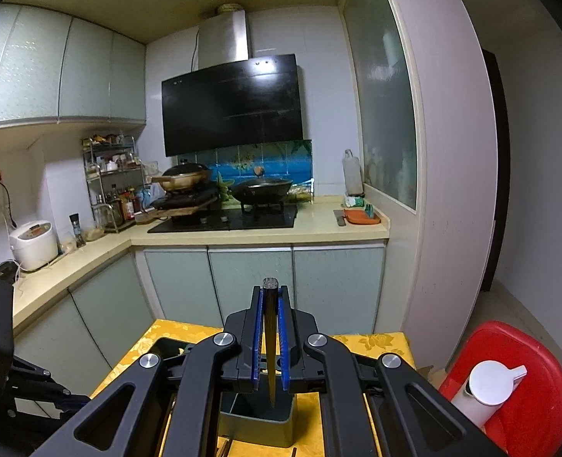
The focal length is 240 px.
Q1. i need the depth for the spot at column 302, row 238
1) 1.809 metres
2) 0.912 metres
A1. 2

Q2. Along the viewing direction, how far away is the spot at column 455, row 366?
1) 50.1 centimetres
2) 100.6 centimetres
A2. 1

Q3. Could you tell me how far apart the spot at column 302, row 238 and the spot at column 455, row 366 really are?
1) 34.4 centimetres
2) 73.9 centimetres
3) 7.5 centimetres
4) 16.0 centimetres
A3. 2

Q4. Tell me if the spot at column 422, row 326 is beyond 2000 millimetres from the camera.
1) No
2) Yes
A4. 1

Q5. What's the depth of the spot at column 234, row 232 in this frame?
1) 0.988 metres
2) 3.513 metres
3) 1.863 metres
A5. 1

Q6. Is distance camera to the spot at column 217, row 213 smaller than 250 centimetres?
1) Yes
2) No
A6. 1

